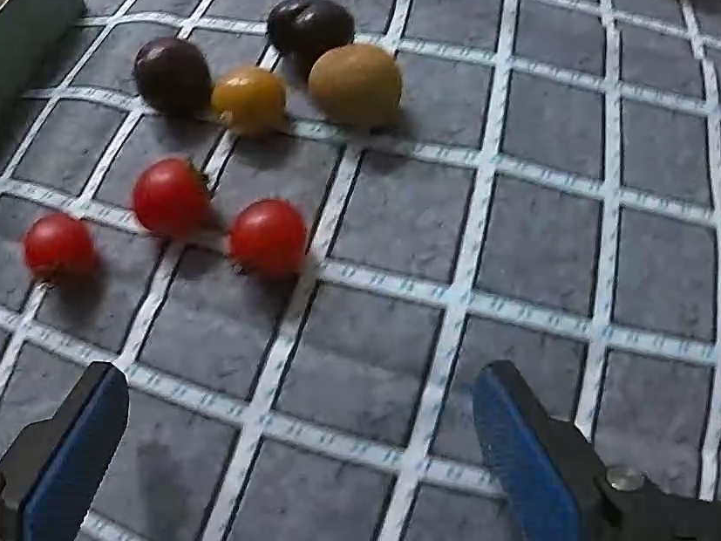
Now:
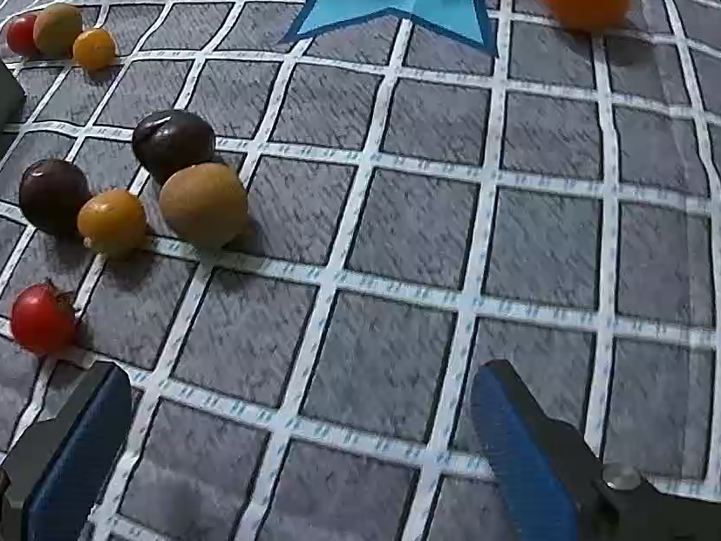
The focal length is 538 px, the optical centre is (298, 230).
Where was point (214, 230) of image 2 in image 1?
[371, 110]
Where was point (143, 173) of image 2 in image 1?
[271, 57]
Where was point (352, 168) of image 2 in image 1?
[490, 68]
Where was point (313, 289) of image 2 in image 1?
[470, 171]
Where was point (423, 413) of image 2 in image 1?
[584, 290]
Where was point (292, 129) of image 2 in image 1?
[424, 29]
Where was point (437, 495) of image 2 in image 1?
[606, 368]
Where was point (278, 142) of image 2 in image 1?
[412, 39]
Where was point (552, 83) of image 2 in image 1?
[651, 18]
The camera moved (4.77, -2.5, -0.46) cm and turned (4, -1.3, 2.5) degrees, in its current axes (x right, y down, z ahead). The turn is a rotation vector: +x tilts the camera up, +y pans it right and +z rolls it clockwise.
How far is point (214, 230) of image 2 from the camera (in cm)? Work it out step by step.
Match in image 1: (371, 110)
Lens distortion: small
Corrected for the turn = (371, 110) rotated by (-4, 1.3, -2.5) degrees = (378, 145)
Disparity in x = 378 - 214 = 164 px
Pixels from centre = 378 - 298 = 80 px
Depth = (focal length * move right - pixels from centre * move ahead) / disparity = (538 * 4.77 - 80 * (-0.46)) / 164 = (2566.26 - (-36.8)) / 164 = 2603.06 / 164 = 15.9 cm
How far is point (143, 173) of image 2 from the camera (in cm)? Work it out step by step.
Match in image 1: (271, 57)
Lens distortion: small
Corrected for the turn = (271, 57) rotated by (-4, 1.3, -2.5) degrees = (277, 99)
Disparity in x = 277 - 143 = 134 px
Pixels from centre = 277 - 298 = -21 px
Depth = (focal length * move right - pixels from centre * move ahead) / disparity = (538 * 4.77 - (-21) * (-0.46)) / 134 = (2566.26 - 9.66) / 134 = 2556.6 / 134 = 19.1 cm
